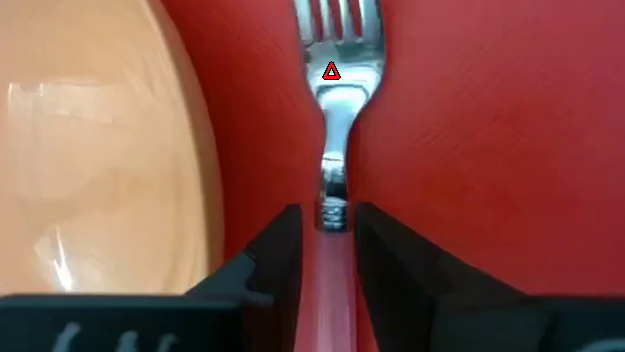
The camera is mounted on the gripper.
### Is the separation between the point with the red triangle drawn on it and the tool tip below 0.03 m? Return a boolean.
false

